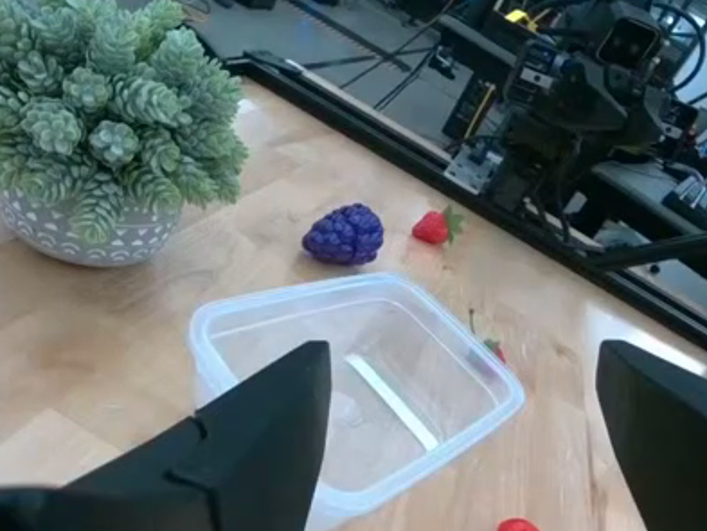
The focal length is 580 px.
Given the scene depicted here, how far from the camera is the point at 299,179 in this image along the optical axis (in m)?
0.576

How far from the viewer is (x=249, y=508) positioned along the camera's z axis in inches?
2.72

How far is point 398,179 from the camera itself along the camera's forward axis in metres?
0.701

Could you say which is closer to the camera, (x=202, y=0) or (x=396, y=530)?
(x=396, y=530)

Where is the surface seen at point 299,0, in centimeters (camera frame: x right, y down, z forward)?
(-36.9, -185.8, 415.5)

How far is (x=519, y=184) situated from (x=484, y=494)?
0.464 meters

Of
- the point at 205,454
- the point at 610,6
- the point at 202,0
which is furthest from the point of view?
the point at 202,0

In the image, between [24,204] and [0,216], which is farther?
[0,216]

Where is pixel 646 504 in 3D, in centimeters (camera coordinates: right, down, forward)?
(4.5, 3.7, 8.4)

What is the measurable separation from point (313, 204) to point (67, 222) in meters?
0.265

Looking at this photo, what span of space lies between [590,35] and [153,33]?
0.407m

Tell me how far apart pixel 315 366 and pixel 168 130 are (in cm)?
24.3

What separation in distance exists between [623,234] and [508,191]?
1.514 ft

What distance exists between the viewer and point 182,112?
0.983ft

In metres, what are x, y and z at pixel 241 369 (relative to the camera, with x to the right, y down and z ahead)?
(-0.057, 0.054, 0.311)

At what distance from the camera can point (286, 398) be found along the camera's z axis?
8.1cm

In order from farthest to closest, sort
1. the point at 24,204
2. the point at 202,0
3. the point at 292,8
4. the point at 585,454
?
the point at 292,8, the point at 202,0, the point at 585,454, the point at 24,204

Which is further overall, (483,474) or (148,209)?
(483,474)

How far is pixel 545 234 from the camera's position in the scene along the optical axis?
28.34 inches

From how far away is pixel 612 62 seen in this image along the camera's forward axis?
20.47 inches

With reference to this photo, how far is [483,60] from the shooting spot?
3.802ft

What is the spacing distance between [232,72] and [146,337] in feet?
1.645

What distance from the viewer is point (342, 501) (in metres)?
0.223
